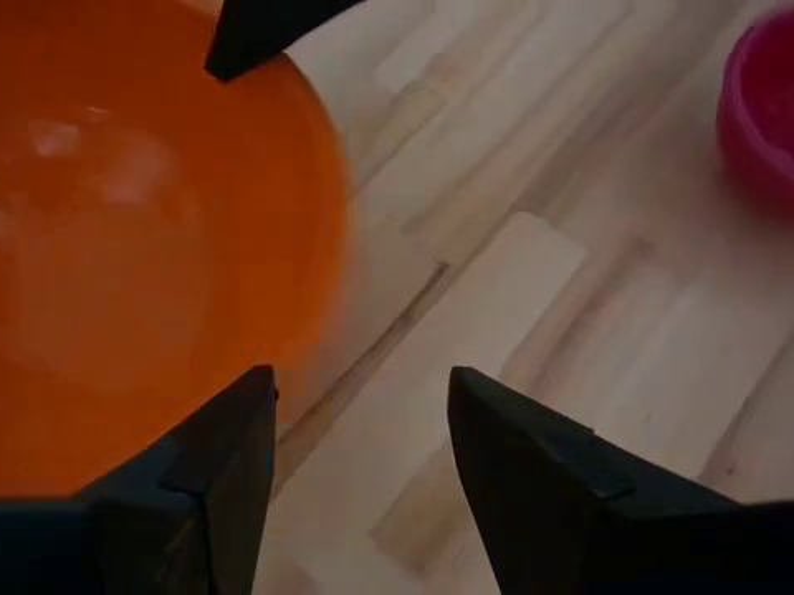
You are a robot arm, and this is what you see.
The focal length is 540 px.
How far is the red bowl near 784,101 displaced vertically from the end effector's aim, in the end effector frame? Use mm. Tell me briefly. Approximately 60 millimeters up.
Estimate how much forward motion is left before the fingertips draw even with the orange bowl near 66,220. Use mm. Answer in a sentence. It's 151 millimeters.
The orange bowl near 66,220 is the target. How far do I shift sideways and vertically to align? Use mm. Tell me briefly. 131 millimeters left and 6 millimeters up.
